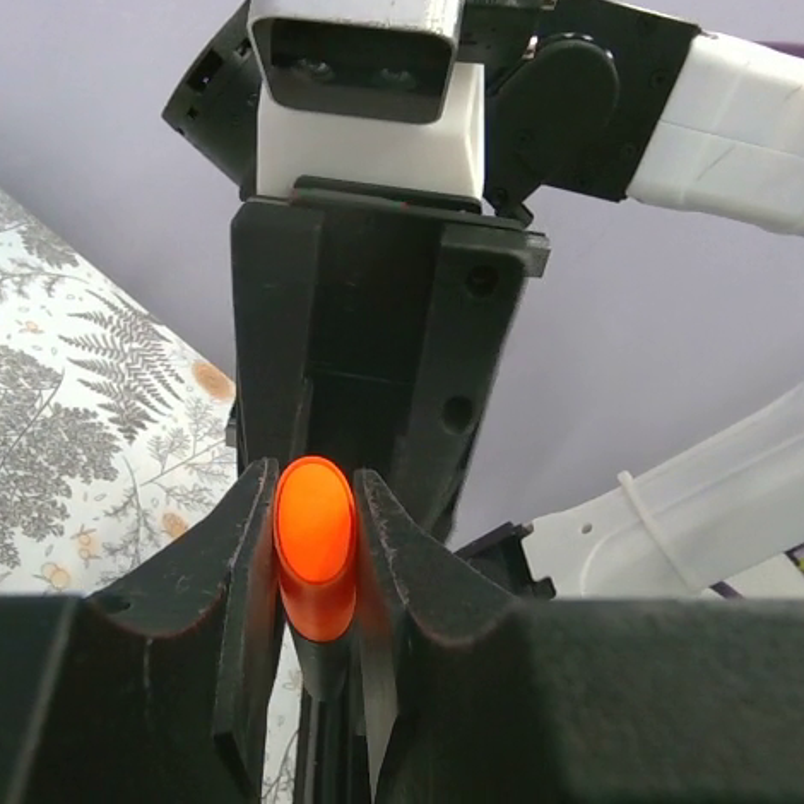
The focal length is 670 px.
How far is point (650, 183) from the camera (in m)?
0.230
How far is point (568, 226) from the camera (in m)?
0.561
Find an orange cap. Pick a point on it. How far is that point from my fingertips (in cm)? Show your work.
Where the fingertips would meet: pixel (315, 480), depth ≈ 14.9 cm
Orange cap: pixel (313, 500), depth ≈ 12.3 cm
Ahead = object depth − fingertip depth = 12.3 − 14.9 = -2.6 cm
Right of the fingertips ≈ 0.0 cm
Down from the fingertips ≈ 0.0 cm
Total distance = √(ahead² + right² + down²) = √((-2.6)² + 0.0² + 0.0²) = 2.6 cm
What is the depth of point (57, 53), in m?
0.504
